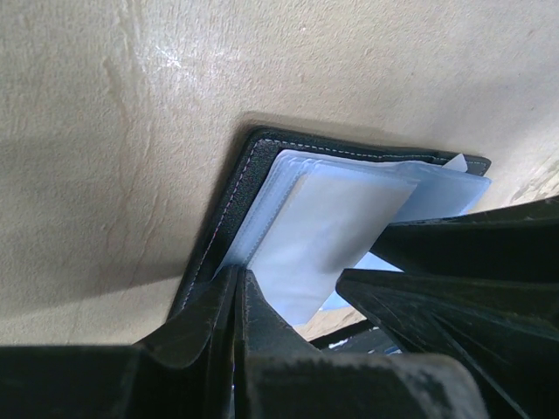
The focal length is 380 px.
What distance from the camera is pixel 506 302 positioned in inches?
4.58

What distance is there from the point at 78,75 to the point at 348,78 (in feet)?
0.26

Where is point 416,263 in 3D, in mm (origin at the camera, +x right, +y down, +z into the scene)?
(62, 24, 174)

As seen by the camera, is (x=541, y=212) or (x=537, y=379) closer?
(x=537, y=379)

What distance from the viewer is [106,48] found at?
0.08 metres

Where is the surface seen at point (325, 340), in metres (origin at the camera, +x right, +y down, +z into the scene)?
(0.032, 0.093, 0.269)

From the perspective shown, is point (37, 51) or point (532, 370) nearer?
point (37, 51)

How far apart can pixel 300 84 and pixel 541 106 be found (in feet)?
0.52

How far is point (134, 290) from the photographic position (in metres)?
0.13

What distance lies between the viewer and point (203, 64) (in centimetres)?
9.4

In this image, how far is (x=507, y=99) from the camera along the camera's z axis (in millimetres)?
181

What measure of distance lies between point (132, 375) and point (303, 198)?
0.11 metres

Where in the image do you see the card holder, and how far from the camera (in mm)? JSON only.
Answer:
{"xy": [252, 170], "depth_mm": 119}

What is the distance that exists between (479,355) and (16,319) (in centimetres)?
15.2

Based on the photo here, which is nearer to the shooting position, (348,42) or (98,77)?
(98,77)

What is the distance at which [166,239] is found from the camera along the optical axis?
126 mm

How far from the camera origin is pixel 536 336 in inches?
4.34

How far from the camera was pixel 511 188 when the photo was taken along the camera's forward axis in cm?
26.0

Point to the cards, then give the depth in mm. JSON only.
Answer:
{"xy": [318, 231], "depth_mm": 152}
